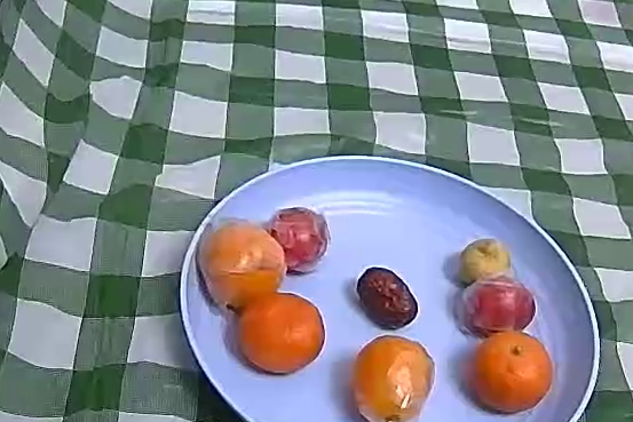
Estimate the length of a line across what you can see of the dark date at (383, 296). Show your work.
Actual span ≈ 3.2 cm
Opposite edges: (361, 274), (409, 323)
Apparent span = √((409 - 361)² + (323 - 274)²) = 69 px
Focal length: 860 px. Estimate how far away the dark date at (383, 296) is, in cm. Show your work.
Distance = focal length · actual span / apparent span = 860 · 3.2 / 69 = 39.9 cm
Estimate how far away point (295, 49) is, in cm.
55.6
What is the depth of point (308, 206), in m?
0.45
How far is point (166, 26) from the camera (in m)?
0.56
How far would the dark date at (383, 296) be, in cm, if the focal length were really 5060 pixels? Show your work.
Distance = focal length · actual span / apparent span = 5060 · 3.2 / 69 = 234.7 cm
